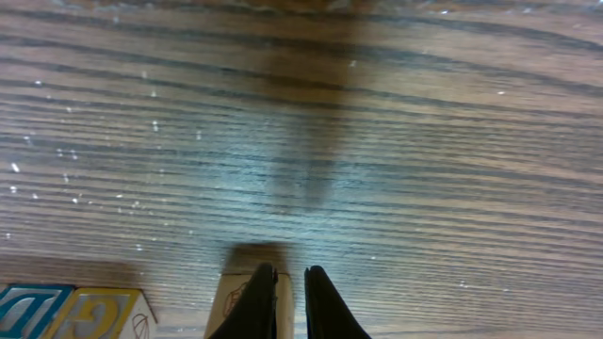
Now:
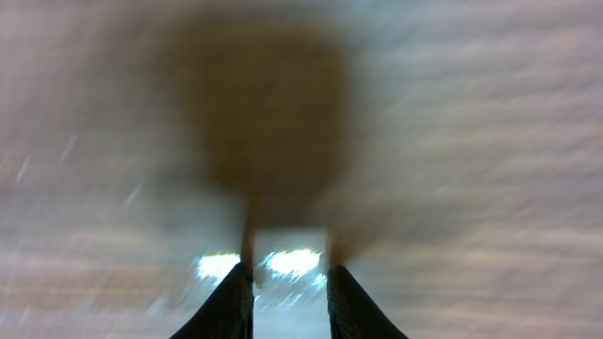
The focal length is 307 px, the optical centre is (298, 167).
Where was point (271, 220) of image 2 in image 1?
moved
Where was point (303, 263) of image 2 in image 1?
out of view
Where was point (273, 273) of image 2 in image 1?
out of view
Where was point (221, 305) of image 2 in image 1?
on the gripper
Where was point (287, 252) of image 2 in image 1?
out of view
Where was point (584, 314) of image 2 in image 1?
out of view
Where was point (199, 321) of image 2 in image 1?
on the gripper
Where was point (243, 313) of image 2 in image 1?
on the gripper
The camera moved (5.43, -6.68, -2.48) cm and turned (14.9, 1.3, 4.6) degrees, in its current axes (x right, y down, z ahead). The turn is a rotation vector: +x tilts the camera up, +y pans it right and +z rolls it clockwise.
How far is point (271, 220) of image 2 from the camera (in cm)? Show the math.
In image 1: it moved, so can't triangulate
Estimated depth ≈ 9.5 cm
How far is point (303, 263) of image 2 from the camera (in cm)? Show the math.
In image 1: out of view, so can't triangulate
Estimated depth ≈ 10.0 cm
